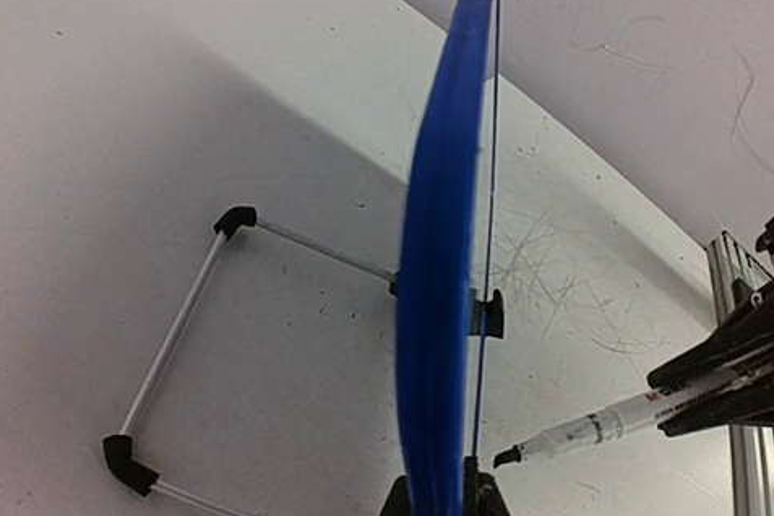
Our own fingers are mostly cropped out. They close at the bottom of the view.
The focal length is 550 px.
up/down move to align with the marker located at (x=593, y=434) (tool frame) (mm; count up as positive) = -23
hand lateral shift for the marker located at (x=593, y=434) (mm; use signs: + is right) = 37
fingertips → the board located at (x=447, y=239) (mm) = 64
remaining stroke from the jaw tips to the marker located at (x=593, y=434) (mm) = 34
